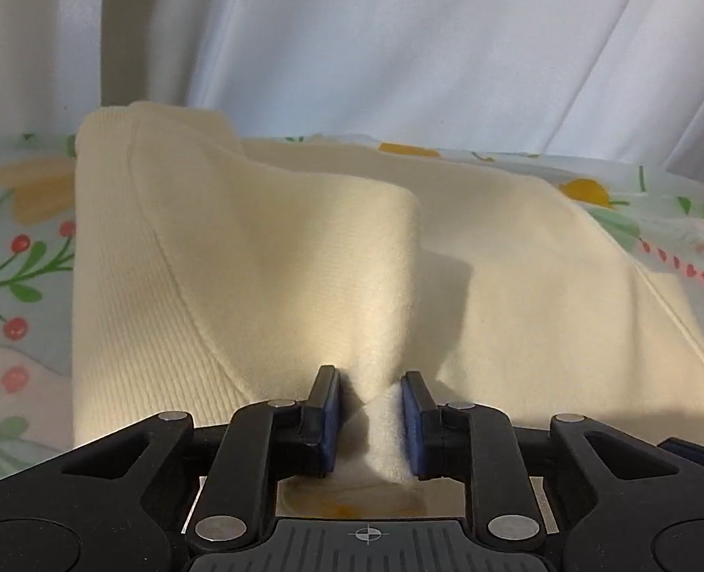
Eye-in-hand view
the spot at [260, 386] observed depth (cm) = 12.7
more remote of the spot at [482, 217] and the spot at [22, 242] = spot at [482, 217]
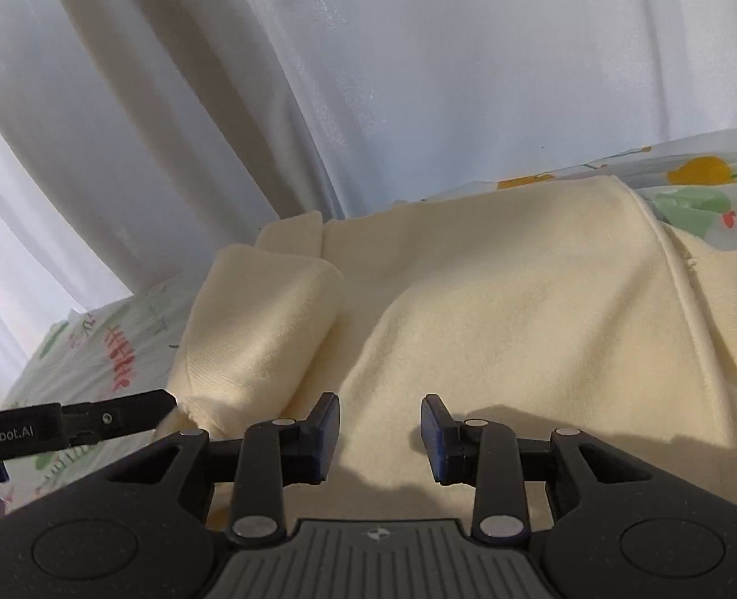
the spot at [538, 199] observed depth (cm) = 26.9
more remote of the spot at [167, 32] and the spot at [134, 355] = spot at [134, 355]
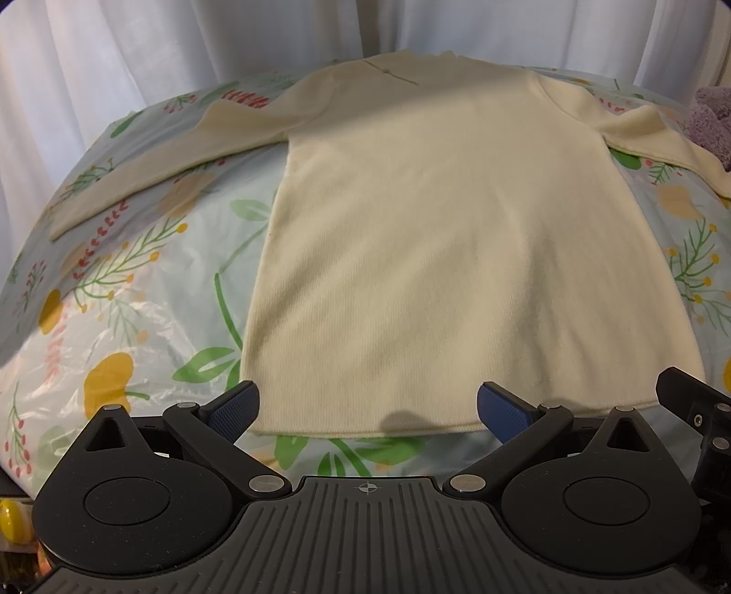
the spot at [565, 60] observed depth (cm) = 45.7
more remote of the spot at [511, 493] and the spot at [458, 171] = spot at [458, 171]
